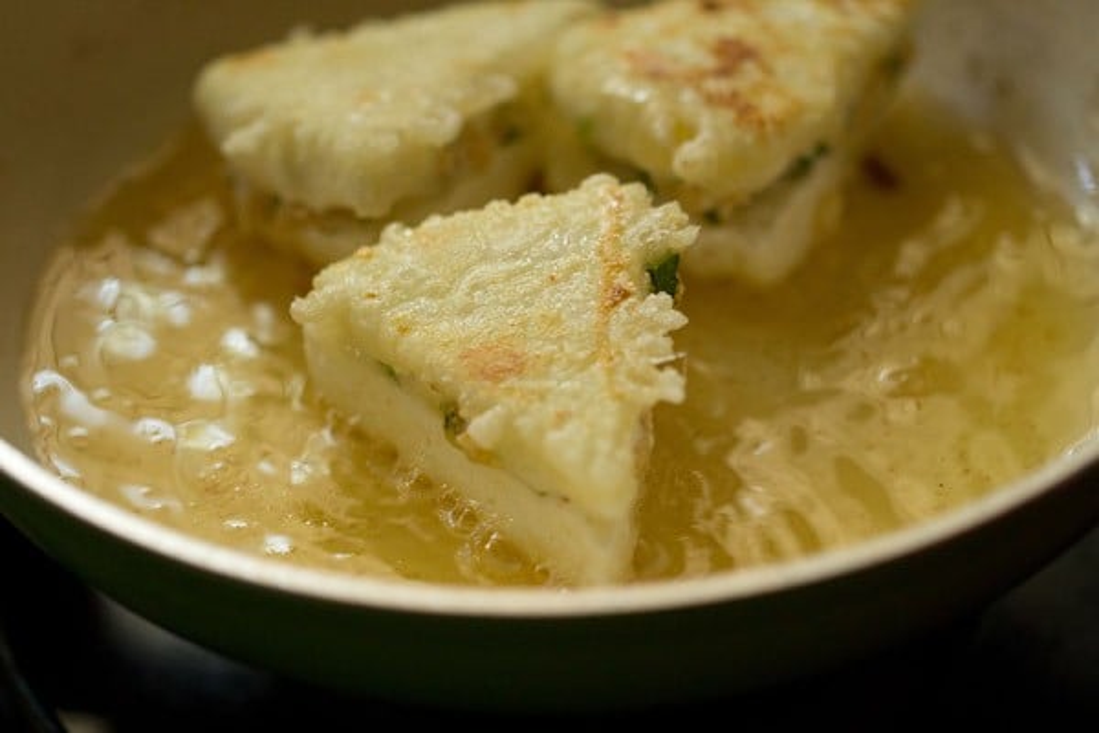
Relative to the camera, the triangular paneer piece at pixel (515,358) sits at a depth of 12.7 in.
Side to side, the width of the triangular paneer piece at pixel (515,358) is about 2.2 in.
